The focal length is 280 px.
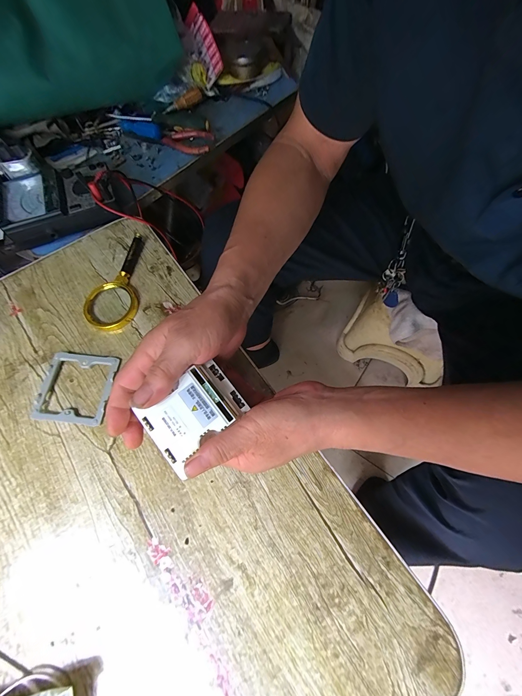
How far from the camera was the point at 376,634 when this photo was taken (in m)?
0.253

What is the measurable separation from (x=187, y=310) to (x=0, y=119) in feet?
1.902

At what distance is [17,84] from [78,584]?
2.380ft

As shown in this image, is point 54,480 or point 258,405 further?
point 54,480

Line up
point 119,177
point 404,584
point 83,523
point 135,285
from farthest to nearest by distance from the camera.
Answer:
point 119,177 → point 135,285 → point 83,523 → point 404,584

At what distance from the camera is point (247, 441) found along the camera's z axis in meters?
0.231

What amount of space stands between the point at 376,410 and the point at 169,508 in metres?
0.231

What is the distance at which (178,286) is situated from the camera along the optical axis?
402mm

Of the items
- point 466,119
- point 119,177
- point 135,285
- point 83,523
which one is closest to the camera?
point 466,119

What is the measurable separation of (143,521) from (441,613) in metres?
0.294

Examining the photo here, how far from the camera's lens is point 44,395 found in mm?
340

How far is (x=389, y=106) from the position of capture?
27.3cm

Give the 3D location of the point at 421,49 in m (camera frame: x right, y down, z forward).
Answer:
(0.130, -0.243, 0.230)

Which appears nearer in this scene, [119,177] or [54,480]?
[54,480]

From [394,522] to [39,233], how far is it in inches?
28.16

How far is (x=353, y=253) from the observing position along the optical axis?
0.455m

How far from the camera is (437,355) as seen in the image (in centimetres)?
63.3

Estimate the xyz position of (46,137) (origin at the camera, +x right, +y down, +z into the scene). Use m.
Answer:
(-0.396, -0.389, 0.524)

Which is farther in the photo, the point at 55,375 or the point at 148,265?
the point at 148,265

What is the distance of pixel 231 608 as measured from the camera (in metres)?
0.263

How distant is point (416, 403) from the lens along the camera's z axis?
24.1cm

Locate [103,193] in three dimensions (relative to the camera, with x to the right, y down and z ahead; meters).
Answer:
(-0.243, -0.238, 0.439)

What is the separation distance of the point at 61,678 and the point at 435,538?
1.381 feet
